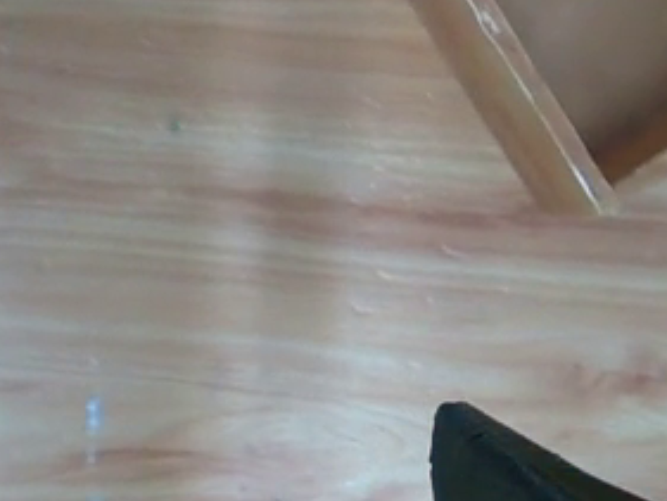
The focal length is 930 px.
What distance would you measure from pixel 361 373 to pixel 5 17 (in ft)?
0.567

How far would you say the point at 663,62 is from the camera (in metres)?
0.331

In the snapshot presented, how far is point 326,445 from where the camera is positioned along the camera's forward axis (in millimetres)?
325

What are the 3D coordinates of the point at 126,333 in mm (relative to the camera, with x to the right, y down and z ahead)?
(-72, 29, 314)

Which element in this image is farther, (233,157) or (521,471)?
(233,157)

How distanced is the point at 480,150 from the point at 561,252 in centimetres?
4.5

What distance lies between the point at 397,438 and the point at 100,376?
0.349 ft

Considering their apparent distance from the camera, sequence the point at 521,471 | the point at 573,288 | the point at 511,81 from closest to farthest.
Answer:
the point at 521,471, the point at 511,81, the point at 573,288

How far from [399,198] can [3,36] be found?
5.75 inches

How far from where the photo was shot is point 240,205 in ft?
1.044

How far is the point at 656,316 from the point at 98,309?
0.194 metres

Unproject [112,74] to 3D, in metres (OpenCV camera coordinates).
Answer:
(-0.075, -0.060, 0.310)

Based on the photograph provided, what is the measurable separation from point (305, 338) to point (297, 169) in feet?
0.191

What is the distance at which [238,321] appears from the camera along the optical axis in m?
0.320

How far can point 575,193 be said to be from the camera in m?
0.292

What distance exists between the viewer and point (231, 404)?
1.051 feet

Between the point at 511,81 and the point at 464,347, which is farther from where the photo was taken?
the point at 464,347

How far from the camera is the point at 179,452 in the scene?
31.8cm

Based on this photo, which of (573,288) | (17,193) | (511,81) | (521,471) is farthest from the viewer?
(573,288)

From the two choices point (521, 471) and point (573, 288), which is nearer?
point (521, 471)

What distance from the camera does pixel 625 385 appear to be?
339 mm

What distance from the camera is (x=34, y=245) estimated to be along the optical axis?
30.9 centimetres

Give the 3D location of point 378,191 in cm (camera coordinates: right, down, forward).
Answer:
(1.4, -2.0, 32.4)
